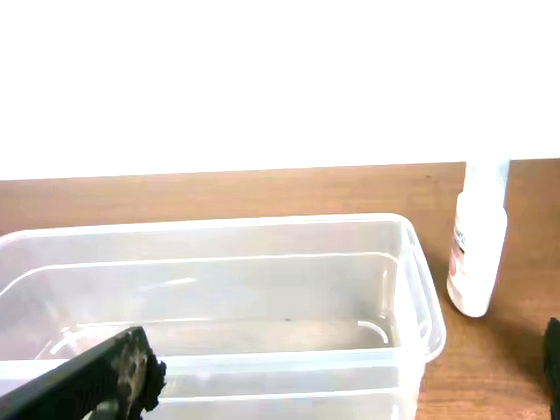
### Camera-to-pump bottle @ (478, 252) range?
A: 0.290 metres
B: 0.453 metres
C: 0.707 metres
A

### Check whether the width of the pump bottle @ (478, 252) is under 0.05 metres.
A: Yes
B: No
A

